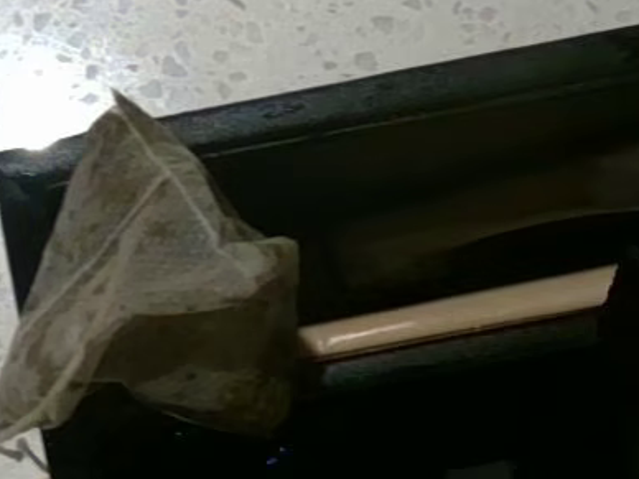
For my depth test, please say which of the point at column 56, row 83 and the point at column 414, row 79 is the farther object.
point at column 56, row 83
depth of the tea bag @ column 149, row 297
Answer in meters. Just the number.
0.122
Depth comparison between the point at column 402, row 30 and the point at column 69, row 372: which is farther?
point at column 402, row 30
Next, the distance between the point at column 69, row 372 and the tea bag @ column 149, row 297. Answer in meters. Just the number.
0.013
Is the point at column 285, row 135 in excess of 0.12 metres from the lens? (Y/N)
Y
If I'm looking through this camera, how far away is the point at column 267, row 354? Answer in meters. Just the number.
0.135
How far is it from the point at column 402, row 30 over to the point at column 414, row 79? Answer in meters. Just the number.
0.098
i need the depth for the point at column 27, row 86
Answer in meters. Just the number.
0.233
